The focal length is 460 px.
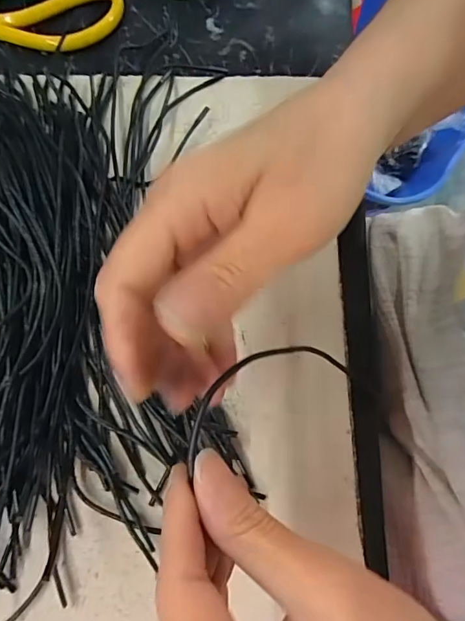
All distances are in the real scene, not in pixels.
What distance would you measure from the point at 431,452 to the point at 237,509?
255 millimetres

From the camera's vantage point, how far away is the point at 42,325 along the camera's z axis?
0.24 metres

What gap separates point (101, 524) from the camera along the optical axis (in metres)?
0.23

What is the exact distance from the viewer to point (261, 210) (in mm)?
147

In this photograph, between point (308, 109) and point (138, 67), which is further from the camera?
point (138, 67)

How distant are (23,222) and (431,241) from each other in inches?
12.50

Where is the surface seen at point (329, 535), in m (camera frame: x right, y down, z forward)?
(0.049, 0.115, 0.237)

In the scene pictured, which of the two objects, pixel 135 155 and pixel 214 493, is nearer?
pixel 214 493

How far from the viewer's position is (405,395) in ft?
1.18

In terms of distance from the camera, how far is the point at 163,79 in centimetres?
31.9

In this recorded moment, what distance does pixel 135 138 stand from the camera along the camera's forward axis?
0.30m

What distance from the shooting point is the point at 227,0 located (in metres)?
0.38

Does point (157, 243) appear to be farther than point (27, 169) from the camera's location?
No

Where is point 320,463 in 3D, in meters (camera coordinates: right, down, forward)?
(0.046, 0.082, 0.250)

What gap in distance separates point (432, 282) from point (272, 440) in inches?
8.21

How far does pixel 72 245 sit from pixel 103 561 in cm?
17.3

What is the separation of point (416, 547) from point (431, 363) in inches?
5.27

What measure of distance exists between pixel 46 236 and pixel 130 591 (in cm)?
19.5

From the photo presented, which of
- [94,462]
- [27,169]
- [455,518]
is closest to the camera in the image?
[94,462]

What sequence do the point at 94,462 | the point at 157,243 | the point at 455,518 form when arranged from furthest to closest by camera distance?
the point at 455,518 > the point at 94,462 > the point at 157,243

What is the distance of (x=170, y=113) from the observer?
1.008 ft

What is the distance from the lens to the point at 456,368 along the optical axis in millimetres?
327

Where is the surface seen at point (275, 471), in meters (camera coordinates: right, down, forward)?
(0.022, 0.086, 0.247)
